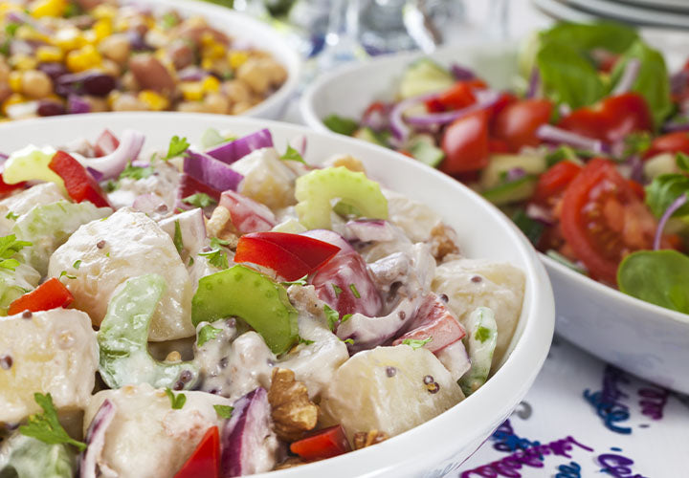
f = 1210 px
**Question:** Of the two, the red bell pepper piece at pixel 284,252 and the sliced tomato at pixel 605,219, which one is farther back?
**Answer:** sliced tomato

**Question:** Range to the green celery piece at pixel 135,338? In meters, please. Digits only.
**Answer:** 0.274

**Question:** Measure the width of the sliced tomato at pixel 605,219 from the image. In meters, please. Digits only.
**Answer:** 0.030

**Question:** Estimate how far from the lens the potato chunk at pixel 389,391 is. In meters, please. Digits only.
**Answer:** 0.274

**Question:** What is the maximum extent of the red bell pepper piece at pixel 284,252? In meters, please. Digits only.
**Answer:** 0.024

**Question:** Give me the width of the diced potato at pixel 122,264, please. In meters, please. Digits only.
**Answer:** 0.028

